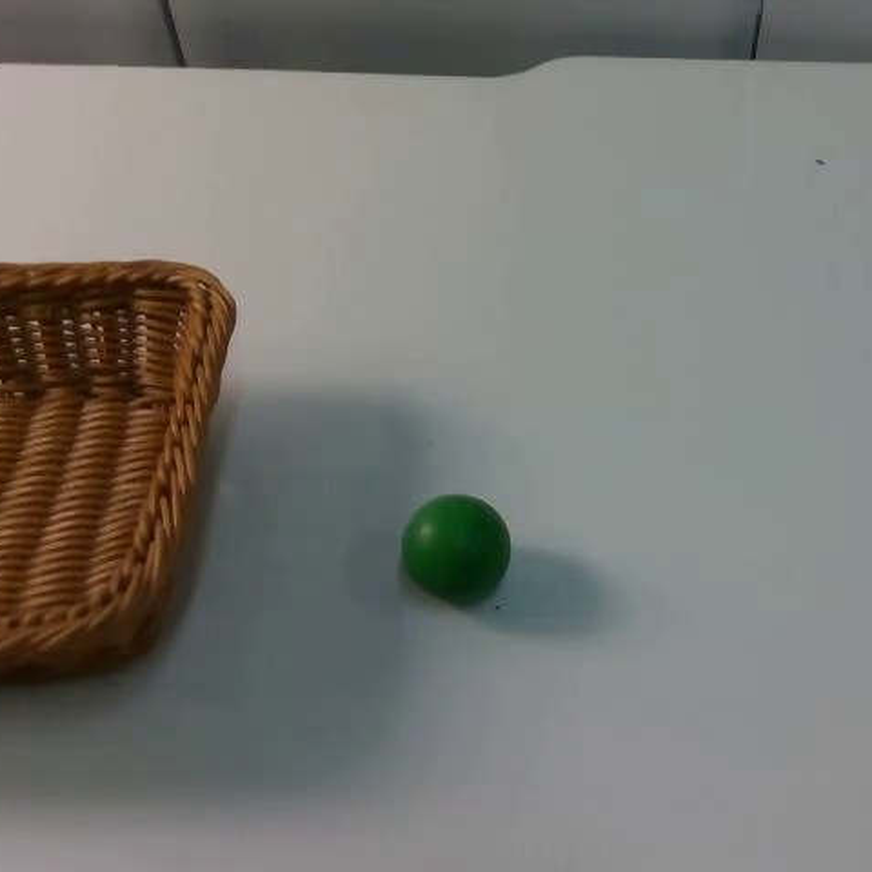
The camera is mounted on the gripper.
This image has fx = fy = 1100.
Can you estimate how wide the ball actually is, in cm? Around 4.3 cm, I'd say.
